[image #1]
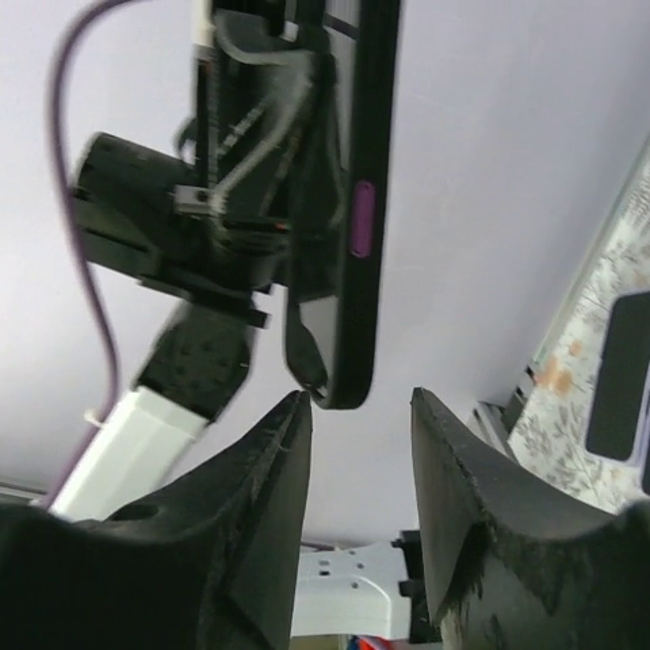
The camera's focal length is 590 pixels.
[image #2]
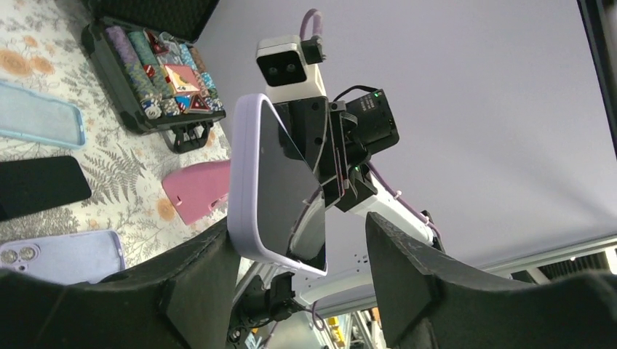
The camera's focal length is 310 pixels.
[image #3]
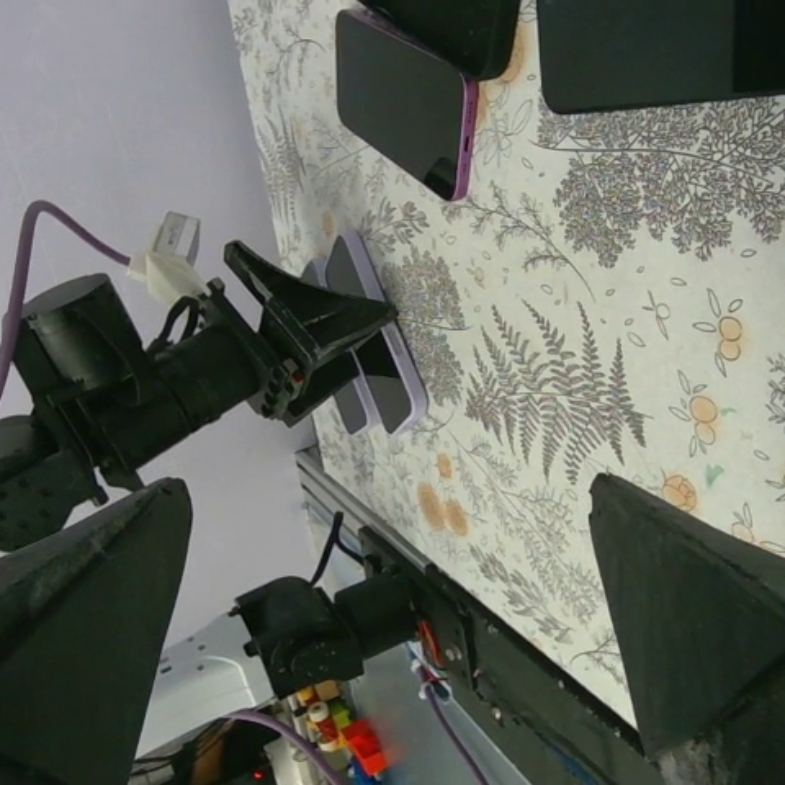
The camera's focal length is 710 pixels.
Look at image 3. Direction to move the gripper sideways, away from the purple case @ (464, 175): left.
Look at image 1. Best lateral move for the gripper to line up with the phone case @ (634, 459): right.
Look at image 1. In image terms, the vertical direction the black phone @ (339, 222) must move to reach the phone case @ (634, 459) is down.
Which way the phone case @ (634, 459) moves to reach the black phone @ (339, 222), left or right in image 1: left.
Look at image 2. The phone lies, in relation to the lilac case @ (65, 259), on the right side of it in the image.
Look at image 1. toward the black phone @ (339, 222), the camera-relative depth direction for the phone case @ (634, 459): closer
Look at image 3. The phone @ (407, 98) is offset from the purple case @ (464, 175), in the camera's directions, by 0.030 m left, 0.048 m up and 0.018 m forward.
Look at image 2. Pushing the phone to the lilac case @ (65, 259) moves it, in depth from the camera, farther
